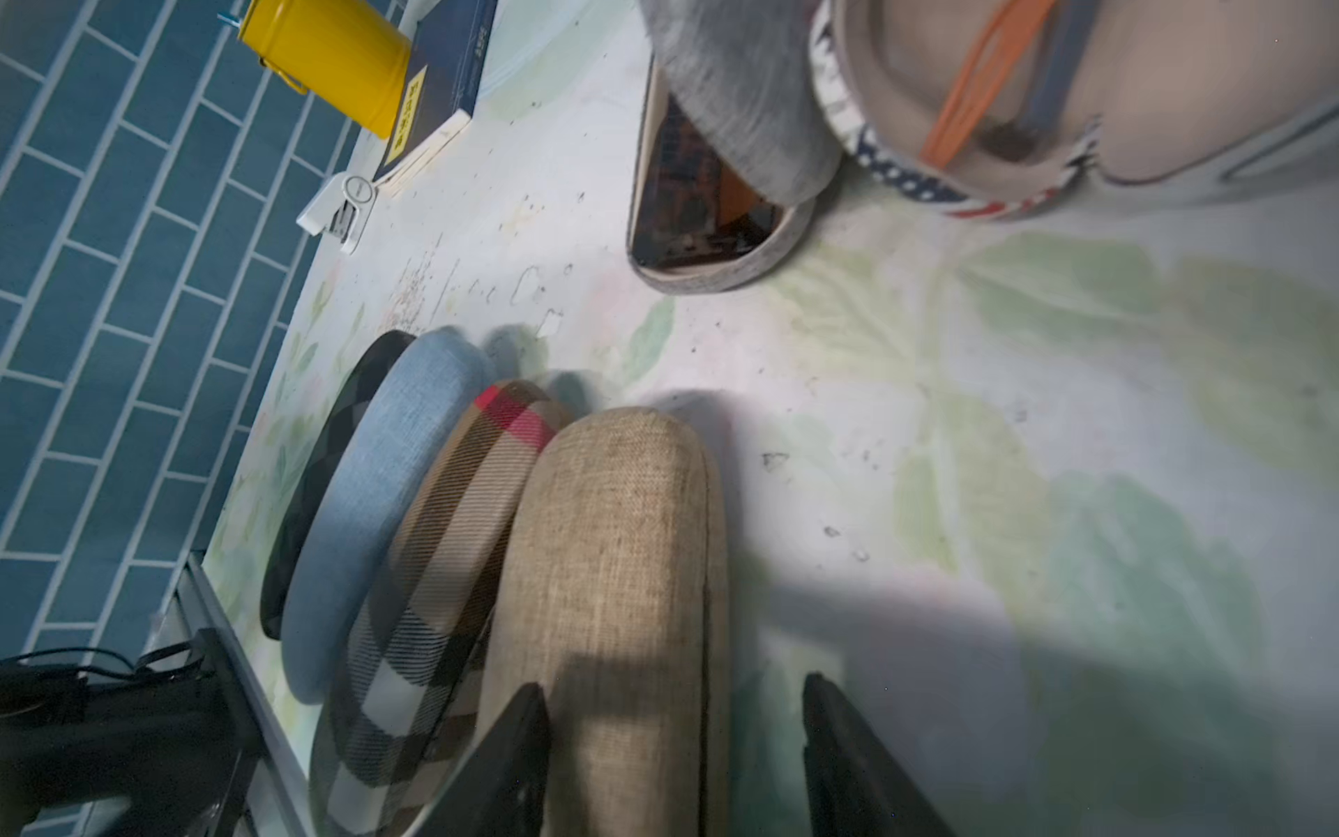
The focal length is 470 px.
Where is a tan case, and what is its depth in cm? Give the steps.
Position in the image: (616, 552)
Edge pixels: (493, 622), (729, 622)
Span in pixels = 729 − 493 = 236 px
True span ≈ 5.7 cm
Distance = focal length × true span / span in pixels = 470 × 5.7 / 236 = 11.4 cm
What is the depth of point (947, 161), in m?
0.09
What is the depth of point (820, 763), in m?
0.09
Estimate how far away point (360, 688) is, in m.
0.14
